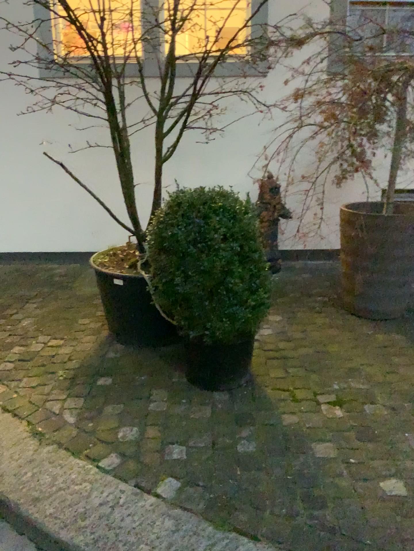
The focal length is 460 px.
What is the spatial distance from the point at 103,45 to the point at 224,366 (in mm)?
1588

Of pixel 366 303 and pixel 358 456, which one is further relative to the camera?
pixel 366 303

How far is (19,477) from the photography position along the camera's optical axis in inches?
69.7

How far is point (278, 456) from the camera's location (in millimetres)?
1862

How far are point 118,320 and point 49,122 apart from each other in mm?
2376

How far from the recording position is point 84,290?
149 inches

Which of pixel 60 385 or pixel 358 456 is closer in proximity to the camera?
pixel 358 456

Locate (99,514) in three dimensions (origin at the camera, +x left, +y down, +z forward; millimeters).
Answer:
(375, 861, 1603)

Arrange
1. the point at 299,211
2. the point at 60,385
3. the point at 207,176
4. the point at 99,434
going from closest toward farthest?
the point at 99,434
the point at 60,385
the point at 299,211
the point at 207,176

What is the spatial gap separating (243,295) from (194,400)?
582mm

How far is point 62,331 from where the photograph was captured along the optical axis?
3.02m

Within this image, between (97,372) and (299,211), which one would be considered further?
(299,211)

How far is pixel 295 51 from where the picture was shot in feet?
8.34

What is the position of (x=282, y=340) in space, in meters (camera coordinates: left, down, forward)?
(-0.48, 0.45, 2.90)

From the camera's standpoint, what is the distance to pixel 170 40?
2.05 meters

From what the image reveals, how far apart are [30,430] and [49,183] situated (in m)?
2.93

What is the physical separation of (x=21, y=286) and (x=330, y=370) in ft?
8.68

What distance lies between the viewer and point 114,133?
229cm

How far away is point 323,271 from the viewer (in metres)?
3.83

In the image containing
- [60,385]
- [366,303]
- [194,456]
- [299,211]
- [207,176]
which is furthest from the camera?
[207,176]

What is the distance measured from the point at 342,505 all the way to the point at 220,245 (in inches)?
44.0

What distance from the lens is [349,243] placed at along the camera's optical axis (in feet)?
9.55

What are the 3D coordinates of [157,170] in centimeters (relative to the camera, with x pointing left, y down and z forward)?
(26, -54, 246)
